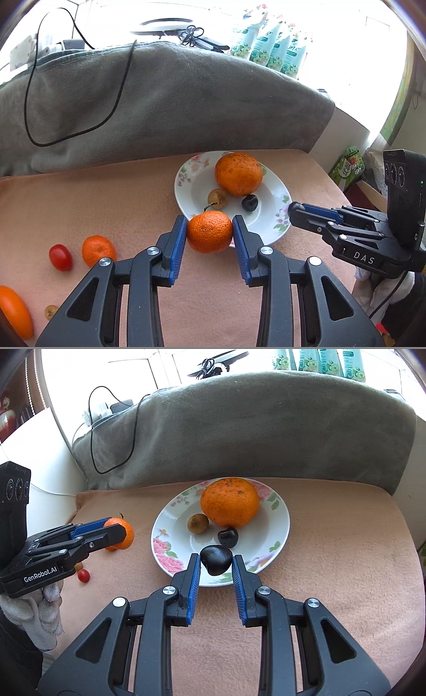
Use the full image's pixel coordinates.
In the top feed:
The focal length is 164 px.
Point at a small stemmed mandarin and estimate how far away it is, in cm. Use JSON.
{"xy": [209, 231], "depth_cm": 10.6}
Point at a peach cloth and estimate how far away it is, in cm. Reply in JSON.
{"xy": [80, 192], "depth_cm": 19.2}
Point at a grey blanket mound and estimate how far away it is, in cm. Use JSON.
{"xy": [160, 107], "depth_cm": 19.2}
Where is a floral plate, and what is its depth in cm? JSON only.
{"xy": [186, 173], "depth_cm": 23.9}
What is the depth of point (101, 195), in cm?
20.1
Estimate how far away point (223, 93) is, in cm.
21.8
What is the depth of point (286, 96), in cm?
26.5
